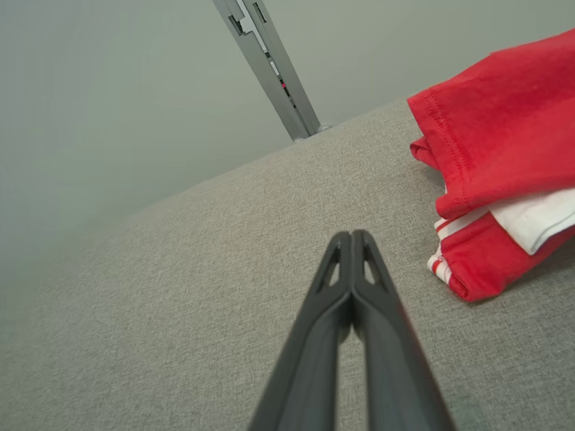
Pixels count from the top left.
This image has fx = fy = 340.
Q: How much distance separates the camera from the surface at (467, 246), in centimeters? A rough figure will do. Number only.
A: 17
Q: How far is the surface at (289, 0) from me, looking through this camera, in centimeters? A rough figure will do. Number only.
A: 53
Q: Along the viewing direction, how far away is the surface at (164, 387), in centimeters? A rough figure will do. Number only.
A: 23
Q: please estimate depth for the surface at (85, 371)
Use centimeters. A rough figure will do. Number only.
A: 27
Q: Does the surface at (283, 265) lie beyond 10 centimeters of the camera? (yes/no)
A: Yes
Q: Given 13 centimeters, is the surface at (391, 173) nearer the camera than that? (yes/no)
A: No
